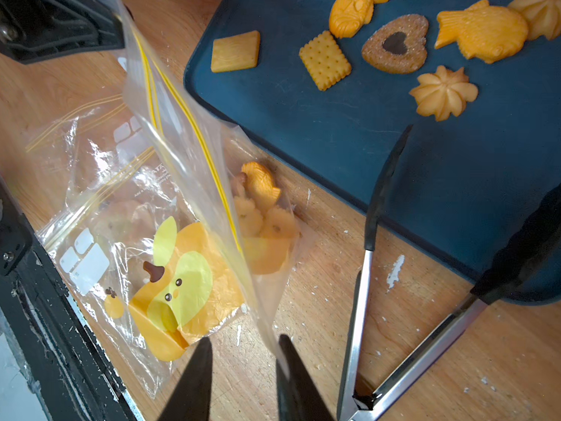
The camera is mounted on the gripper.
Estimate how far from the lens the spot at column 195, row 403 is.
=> 64 mm
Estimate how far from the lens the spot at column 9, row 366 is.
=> 313 mm
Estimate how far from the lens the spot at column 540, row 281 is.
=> 217 mm
